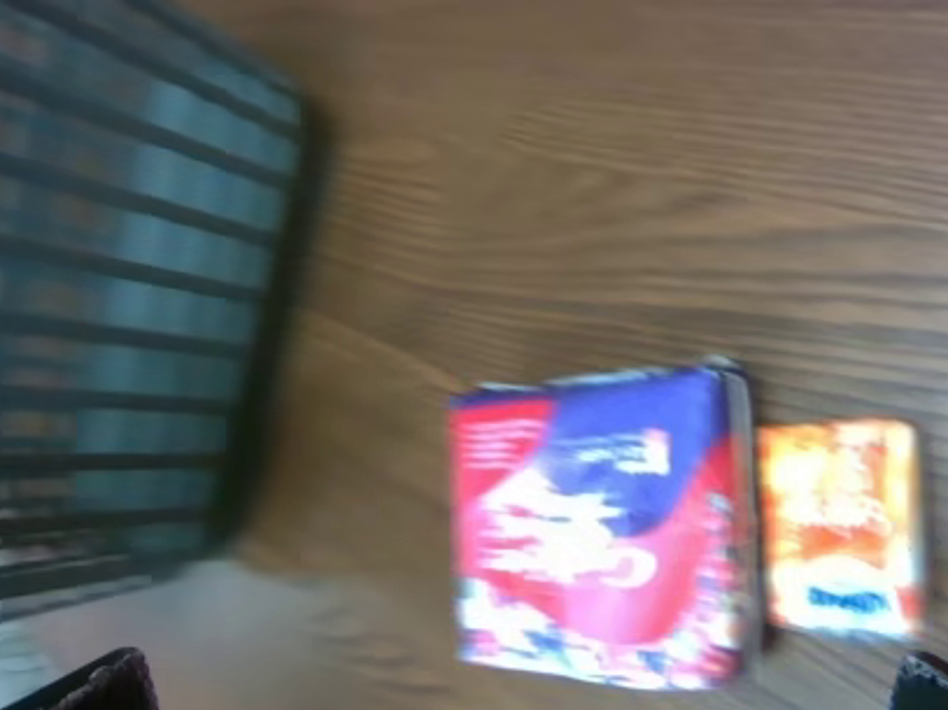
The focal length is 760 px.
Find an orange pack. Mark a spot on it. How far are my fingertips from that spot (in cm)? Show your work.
Where the fingertips would meet: at (515, 693), depth ~ 9.5 cm
Orange pack: at (842, 508), depth ~ 26.9 cm
Ahead = object depth - fingertip depth = 26.9 - 9.5 = 17.4 cm
Right of the fingertips ~ 11.6 cm
Down from the fingertips ~ -0.2 cm
Straight-line distance = sqrt(ahead**2 + right**2 + down**2) = sqrt(17.4**2 + 11.6**2 + (-0.2)**2) = 20.9 cm
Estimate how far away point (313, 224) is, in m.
0.513
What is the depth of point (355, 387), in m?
0.474
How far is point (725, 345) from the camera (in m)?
0.332
